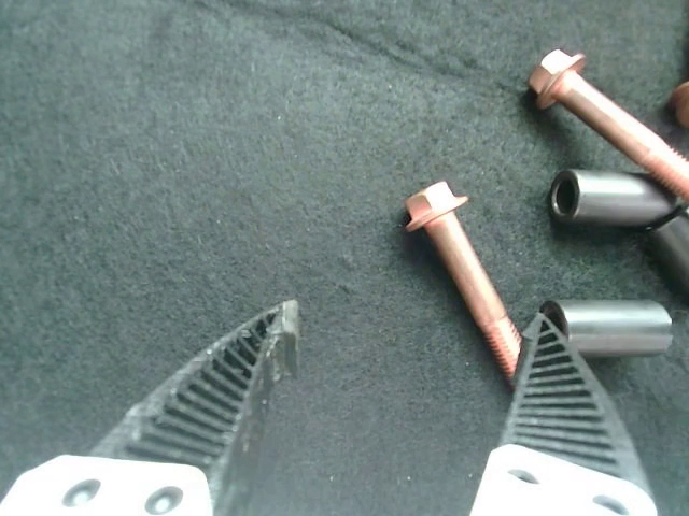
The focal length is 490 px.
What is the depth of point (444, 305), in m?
0.158
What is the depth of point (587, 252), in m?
0.167
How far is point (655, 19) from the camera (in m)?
0.188
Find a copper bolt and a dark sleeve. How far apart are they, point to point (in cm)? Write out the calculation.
Copper bolt: pixel (462, 274), depth ≈ 15.1 cm
Dark sleeve: pixel (614, 326), depth ≈ 14.5 cm
Gap across the image ≈ 4.6 cm
Depth gap = 15.1 − 14.5 = 0.6 cm
Straight-line distance = √(gap across the image² + depth gap²) = √(4.6² + 0.6²) = 4.6 cm
